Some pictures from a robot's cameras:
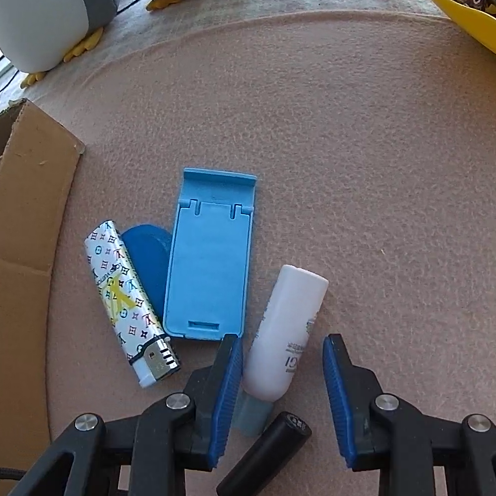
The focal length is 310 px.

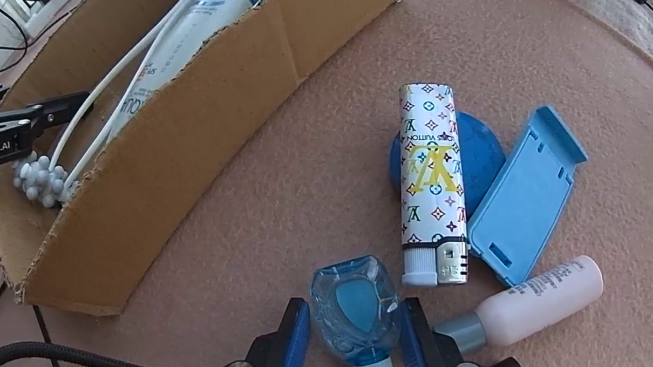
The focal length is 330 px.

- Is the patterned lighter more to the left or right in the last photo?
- Right.
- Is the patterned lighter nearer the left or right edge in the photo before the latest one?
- Left.
